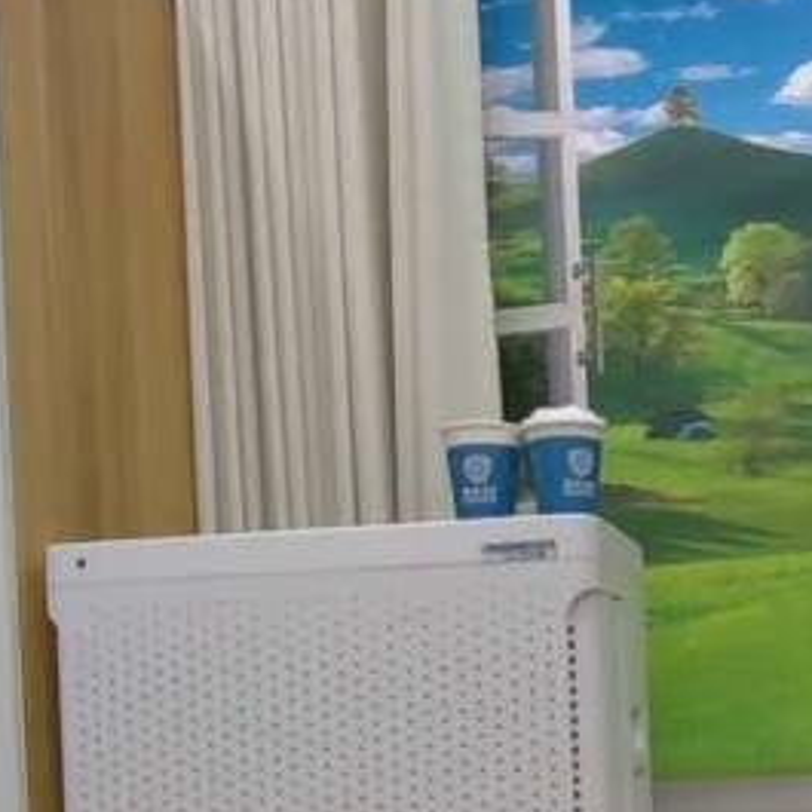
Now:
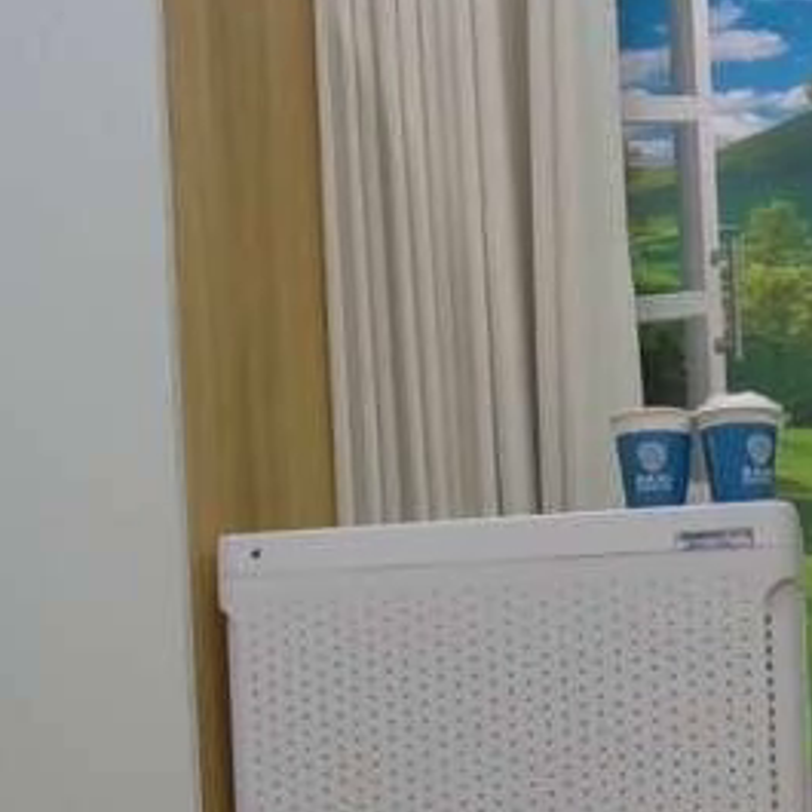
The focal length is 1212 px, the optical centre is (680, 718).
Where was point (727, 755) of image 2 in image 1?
[531, 762]
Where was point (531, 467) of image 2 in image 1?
[388, 475]
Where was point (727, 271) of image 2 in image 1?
[589, 284]
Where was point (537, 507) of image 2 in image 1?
[387, 515]
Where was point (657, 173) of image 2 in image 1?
[521, 187]
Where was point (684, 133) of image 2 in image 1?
[548, 148]
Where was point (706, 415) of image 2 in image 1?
[530, 428]
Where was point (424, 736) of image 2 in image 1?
[242, 742]
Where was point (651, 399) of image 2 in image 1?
[508, 411]
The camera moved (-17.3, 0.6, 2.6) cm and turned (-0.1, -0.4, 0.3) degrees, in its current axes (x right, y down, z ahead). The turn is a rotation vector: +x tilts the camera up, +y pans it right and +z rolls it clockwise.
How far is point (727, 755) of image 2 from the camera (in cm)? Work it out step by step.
Same point in image 1: (531, 762)
Lens distortion: small
Without the rotation = (531, 762) rotated by (0.1, 0.4, -0.3) degrees = (540, 761)
Shift in x = 540 - 727 = -187 px
Pixels from centre = 540 - 680 = -140 px
Depth = (focal length * move right - pixels from centre * move ahead) / shift = (1212 * (-17.3) - (-140) * 2.6) / (-187) = (-20967.6 - (-364)) / (-187) = -20603.6 / (-187) = 110.2 cm
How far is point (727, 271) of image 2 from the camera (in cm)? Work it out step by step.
Same point in image 1: (589, 284)
Lens distortion: small
Without the rotation = (589, 284) rotated by (0.1, 0.4, -0.3) degrees = (595, 282)
Shift in x = 595 - 727 = -132 px
Pixels from centre = 595 - 680 = -85 px
Depth = (focal length * move right - pixels from centre * move ahead) / shift = (1212 * (-17.3) - (-85) * 2.6) / (-132) = (-20967.6 - (-221)) / (-132) = -20746.6 / (-132) = 157.2 cm
